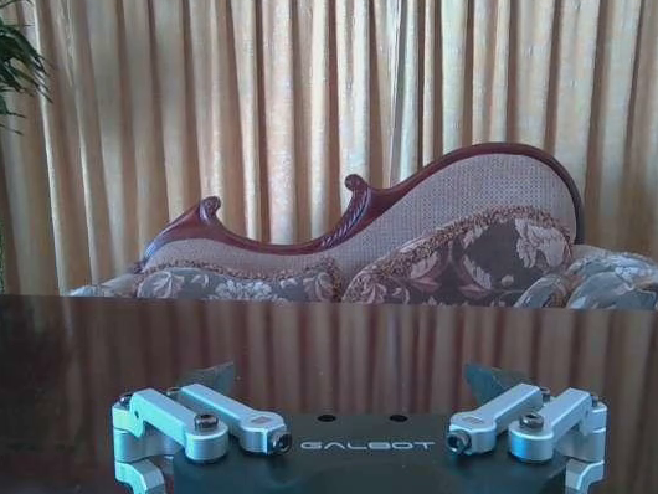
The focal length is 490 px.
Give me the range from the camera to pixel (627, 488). I'd estimate 0.288 m.
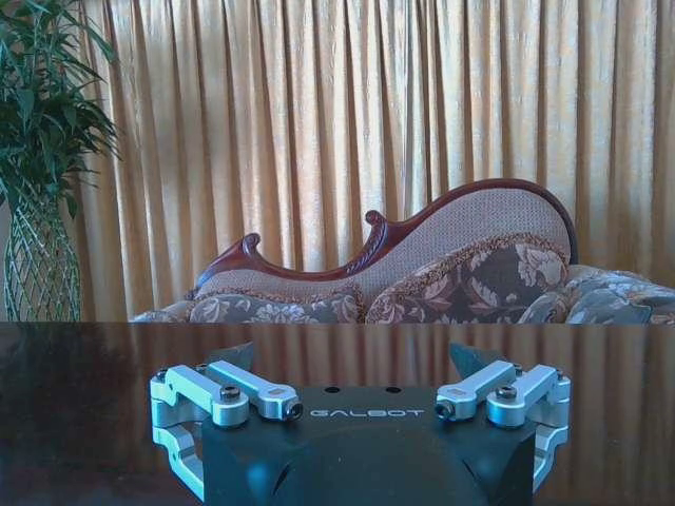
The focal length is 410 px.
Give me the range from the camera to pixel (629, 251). I'd estimate 2.136 m.
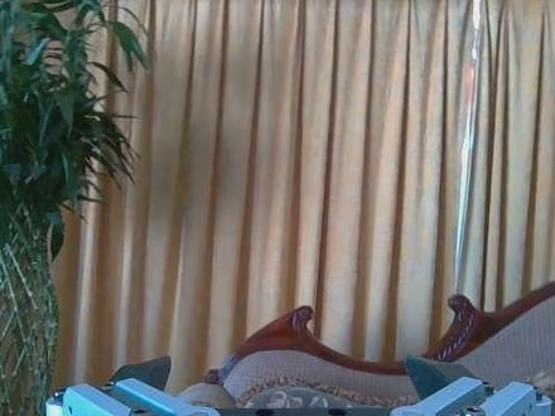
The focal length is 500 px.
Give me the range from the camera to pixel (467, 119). I'd estimate 2.374 m.
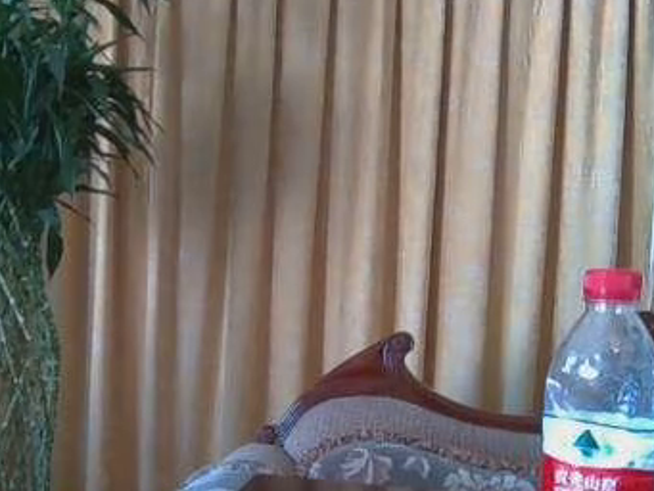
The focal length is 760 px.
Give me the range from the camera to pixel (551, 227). I'd estimate 2.411 m.
